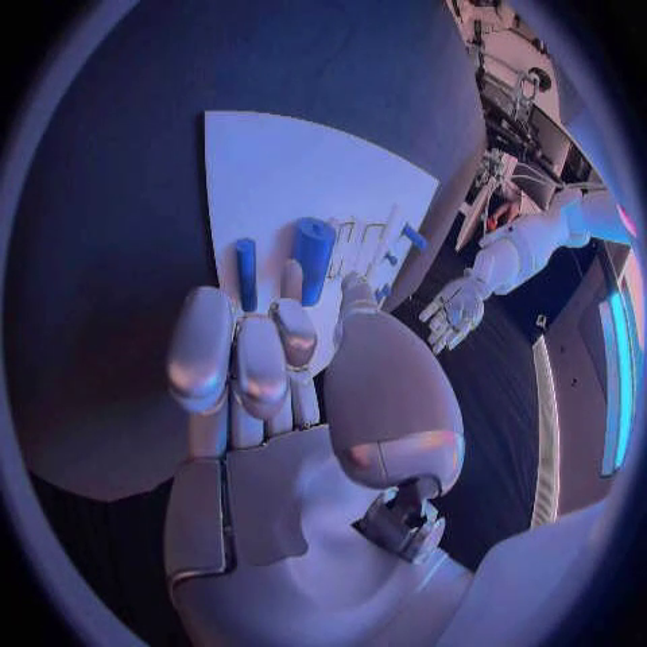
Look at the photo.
[request] Point x=326, y=351: how much farther than point x=183, y=260 (meters)?
[reply] 0.265
[request] Point x=411, y=204: how much farther than point x=167, y=294 (meters)?
[reply] 0.150
[request] What's the distance from my viewpoint to point x=252, y=241 (meters)?
[reply] 0.117
[request] Between point x=326, y=351 and point x=411, y=204, how far is it (meters)?
[reply] 0.268
[request] distance from camera to point x=267, y=290 (meters)?
[reply] 0.167
